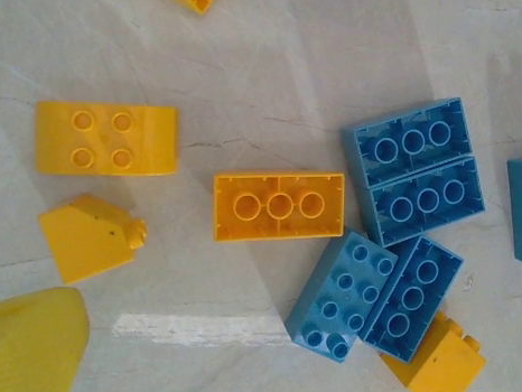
With pixel columns counted from the left edge, is the small yellow lego located at (93, 236)'s column minus the centre column positive or negative?

negative

In a left-right mirrored copy of this photo, which side shows the small yellow lego located at (93, 236), right or left?

right

